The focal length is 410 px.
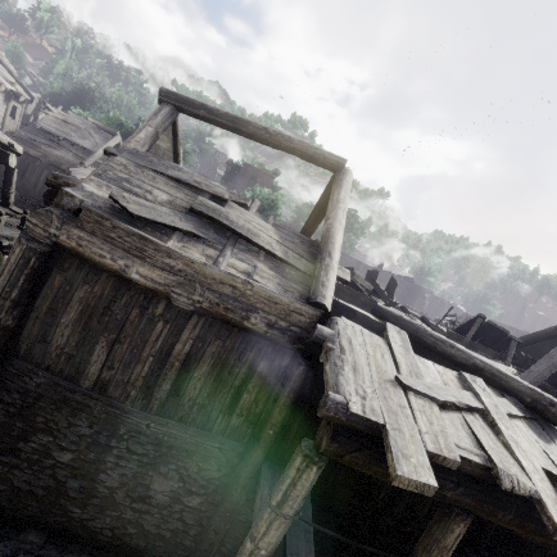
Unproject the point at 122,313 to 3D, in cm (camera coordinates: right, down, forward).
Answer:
(-263, 62, 703)

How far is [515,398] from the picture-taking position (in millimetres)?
7554

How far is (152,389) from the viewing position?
721 cm

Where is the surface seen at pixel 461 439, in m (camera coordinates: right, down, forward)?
(2.45, 2.16, 5.27)

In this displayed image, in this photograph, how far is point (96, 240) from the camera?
271 inches

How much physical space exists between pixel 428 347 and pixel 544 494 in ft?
14.8

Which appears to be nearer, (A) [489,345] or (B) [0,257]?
(A) [489,345]

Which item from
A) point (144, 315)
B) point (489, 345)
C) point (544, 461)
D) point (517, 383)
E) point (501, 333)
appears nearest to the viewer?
point (544, 461)

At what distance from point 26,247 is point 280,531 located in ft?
18.7

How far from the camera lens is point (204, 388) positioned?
7293mm

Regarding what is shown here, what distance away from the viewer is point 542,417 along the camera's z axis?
7228 mm

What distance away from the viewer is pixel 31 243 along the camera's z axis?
6.74m

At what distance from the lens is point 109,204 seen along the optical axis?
24.0 feet

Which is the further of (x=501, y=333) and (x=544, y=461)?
(x=501, y=333)

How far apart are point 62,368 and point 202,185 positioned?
14.2 feet

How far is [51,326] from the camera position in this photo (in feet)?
23.2

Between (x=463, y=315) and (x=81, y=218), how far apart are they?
1152 inches

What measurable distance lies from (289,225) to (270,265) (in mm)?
46405

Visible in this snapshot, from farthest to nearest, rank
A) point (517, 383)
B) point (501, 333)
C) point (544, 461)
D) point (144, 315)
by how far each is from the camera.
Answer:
point (501, 333)
point (517, 383)
point (144, 315)
point (544, 461)

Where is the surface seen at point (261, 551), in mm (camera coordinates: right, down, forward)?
(-227, 3646, 5222)

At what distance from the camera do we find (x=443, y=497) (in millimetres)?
5206

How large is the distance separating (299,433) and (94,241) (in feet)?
16.0
